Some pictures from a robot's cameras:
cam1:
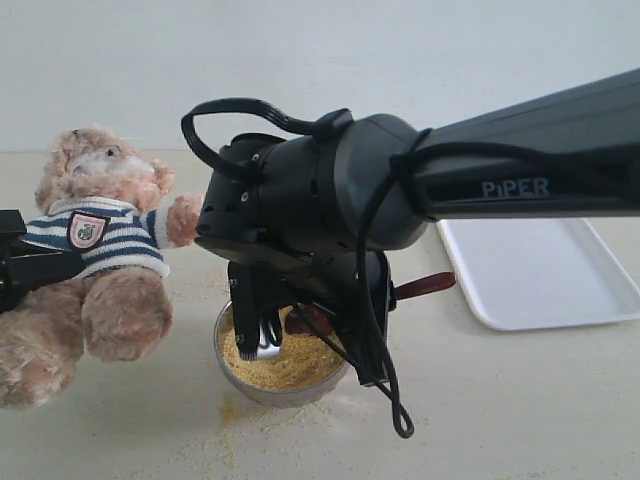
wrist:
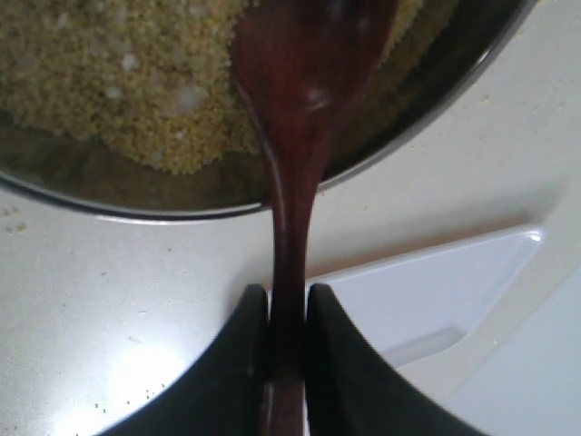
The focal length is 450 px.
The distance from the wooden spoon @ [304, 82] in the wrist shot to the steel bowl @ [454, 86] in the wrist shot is 0.04 m.
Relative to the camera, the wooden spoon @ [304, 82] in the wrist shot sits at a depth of 0.10 m.
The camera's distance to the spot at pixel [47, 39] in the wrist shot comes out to 0.09 m.
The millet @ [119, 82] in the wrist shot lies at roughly 0.10 m from the camera.
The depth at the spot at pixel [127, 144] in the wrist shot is 0.11 m.
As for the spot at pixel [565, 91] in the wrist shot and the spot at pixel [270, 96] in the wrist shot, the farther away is the spot at pixel [565, 91] in the wrist shot.
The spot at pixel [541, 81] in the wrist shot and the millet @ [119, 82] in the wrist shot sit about 0.22 m from each other.
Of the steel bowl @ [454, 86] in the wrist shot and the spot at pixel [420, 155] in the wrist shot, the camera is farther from the spot at pixel [420, 155] in the wrist shot.
